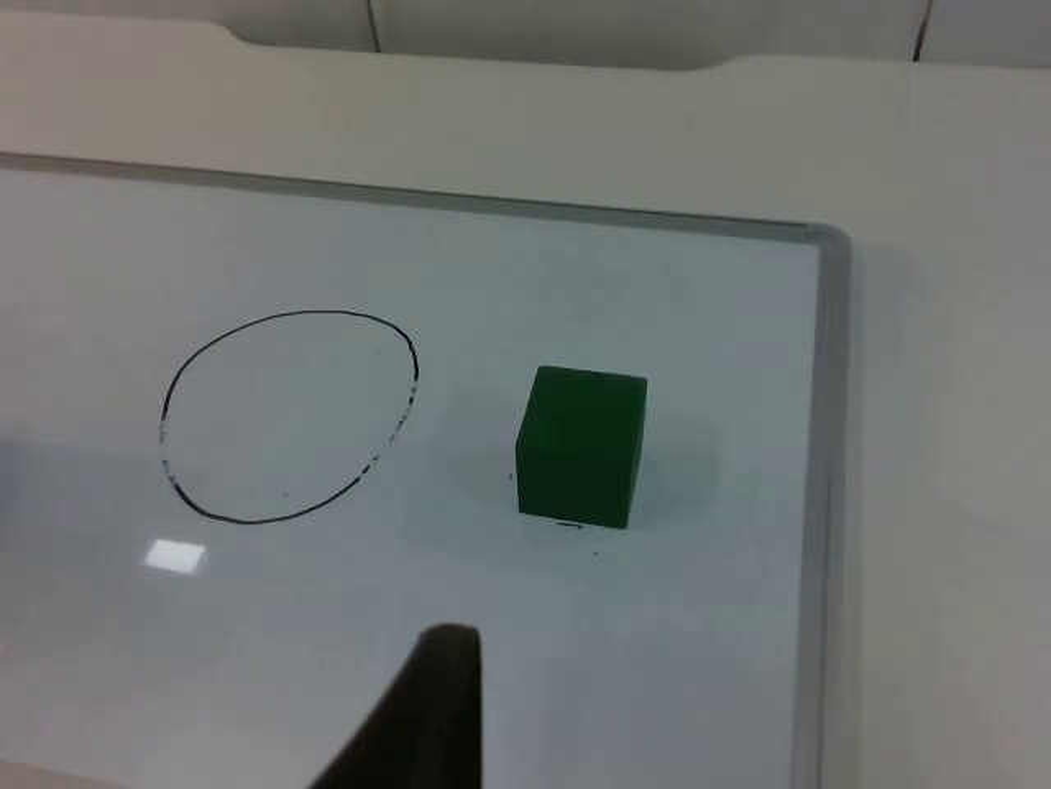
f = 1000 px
### If a tool sweeps the circle leftward in the camera image, does the circle get closer to the green cube seen at (578, 447)?
no

### Which object has less sideways clearance from the picture's right border, the circle or the green cube seen at (578, 447)?
the green cube

### Which of the circle or the green cube seen at (578, 447) could be photographed in full against the smaller backdrop?
the green cube

### Which would need the smaller protective sleeve, the circle or the green cube seen at (578, 447)?
the green cube

### Which half of the picture (left or right) would you mask so that the part of the whiteboard seen at (188, 648) disappears?
left

